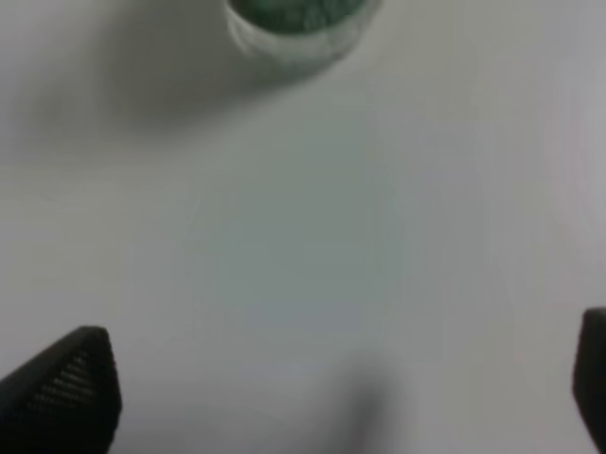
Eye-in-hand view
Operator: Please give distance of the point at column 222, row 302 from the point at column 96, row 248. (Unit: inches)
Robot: 1.8 in
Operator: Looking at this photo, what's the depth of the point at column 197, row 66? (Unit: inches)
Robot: 7.6 in
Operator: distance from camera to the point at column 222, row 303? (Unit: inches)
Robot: 6.8 in
